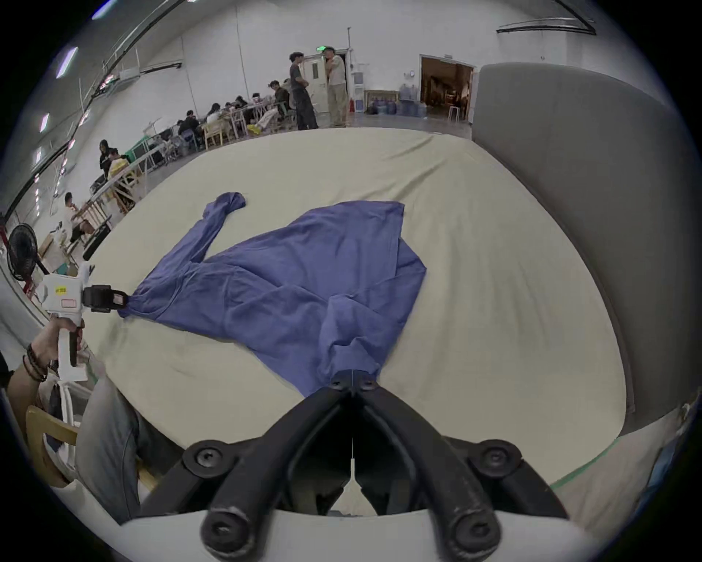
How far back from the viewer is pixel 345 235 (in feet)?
1.168

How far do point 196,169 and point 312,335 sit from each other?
129.2 cm

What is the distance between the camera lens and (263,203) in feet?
1.551

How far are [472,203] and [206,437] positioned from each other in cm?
66.5

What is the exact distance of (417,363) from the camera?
22.2 cm

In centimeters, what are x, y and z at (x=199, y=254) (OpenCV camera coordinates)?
(-31.7, -5.5, 35.9)

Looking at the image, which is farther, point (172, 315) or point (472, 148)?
point (472, 148)

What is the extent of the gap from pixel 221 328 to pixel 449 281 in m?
0.339

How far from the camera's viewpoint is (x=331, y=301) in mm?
266

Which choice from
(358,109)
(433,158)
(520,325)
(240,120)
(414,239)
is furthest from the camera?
(358,109)

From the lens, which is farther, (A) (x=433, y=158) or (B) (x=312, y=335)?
(A) (x=433, y=158)

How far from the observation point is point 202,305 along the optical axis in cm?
27.3

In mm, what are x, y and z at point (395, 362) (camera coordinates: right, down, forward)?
(52, 94, 225)

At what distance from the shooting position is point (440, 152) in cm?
68.5

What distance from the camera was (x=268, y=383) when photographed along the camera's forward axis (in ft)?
0.699

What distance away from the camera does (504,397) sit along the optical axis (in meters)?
0.179

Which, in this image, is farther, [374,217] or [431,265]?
[374,217]

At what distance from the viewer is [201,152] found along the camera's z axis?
385.6 cm

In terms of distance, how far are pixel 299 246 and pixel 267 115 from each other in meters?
4.865

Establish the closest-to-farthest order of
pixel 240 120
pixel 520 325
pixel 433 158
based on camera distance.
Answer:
1. pixel 520 325
2. pixel 433 158
3. pixel 240 120

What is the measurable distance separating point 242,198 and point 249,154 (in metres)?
0.607

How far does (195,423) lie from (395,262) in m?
0.367

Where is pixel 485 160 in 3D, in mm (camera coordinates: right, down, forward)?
(569, -511, 664)
